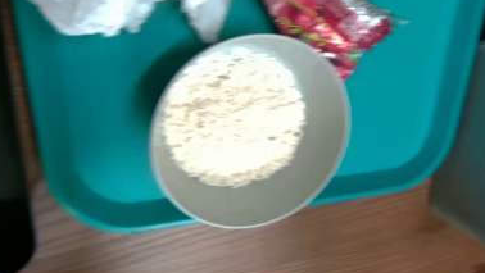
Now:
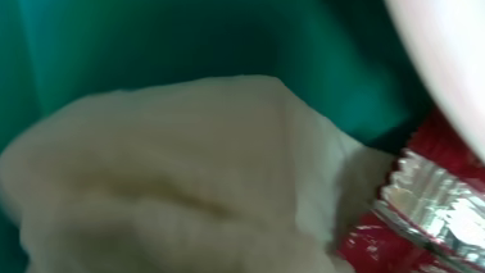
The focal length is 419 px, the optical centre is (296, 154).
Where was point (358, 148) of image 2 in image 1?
out of view
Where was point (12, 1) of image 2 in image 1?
out of view
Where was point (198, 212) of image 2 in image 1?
out of view
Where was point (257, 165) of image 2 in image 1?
out of view
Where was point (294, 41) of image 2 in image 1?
out of view
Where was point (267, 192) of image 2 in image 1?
out of view
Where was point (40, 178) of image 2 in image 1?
out of view
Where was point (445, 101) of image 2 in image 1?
out of view
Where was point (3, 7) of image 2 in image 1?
out of view
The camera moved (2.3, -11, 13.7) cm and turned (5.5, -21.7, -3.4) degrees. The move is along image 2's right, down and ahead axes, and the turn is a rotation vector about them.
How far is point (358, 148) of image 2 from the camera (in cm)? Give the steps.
In image 1: out of view, so can't triangulate
Estimated depth ≈ 8.9 cm
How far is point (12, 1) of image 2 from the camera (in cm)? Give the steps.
In image 1: out of view, so can't triangulate
Estimated depth ≈ 8.3 cm
